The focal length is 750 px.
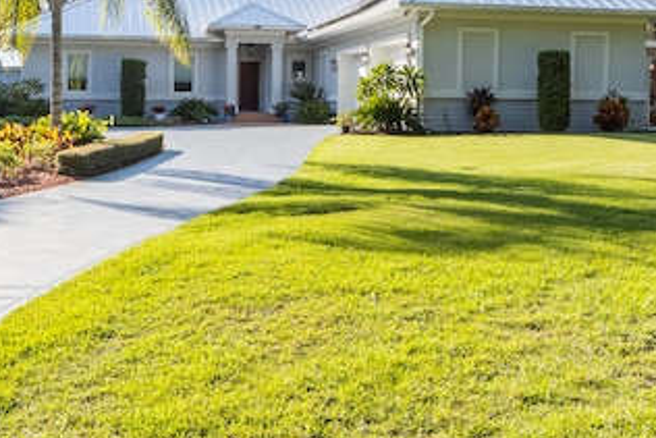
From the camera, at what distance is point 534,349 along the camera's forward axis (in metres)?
3.88

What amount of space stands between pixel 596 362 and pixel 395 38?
16.3 metres

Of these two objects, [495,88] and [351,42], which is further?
[351,42]

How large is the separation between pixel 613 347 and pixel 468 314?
76 centimetres

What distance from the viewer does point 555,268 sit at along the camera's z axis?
17.3ft

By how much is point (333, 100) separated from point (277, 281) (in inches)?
769

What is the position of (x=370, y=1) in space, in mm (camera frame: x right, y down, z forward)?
(1330, -6871, 23225)

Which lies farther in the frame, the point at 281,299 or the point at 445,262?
the point at 445,262

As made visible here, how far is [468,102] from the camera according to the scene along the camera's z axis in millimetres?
18379

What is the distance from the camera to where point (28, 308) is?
4.54 metres

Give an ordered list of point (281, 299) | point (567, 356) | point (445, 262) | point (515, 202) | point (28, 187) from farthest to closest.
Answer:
point (28, 187) → point (515, 202) → point (445, 262) → point (281, 299) → point (567, 356)

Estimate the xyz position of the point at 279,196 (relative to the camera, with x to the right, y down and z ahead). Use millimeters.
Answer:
(-575, -275, 8682)

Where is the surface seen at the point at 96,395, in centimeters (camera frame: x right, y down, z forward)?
(-101, 77, 328)

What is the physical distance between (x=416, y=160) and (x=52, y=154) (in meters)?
5.64

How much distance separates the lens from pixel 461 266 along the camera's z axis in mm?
5319

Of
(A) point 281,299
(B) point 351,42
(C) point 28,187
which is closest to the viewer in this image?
(A) point 281,299

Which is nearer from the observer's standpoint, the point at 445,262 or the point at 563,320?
the point at 563,320

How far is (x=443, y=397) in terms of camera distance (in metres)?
3.32

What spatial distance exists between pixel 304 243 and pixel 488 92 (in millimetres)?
13449

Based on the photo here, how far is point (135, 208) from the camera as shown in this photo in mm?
8278

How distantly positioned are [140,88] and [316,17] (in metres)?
7.14

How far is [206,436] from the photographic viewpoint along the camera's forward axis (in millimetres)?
2937

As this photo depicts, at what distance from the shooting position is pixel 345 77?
22.9m
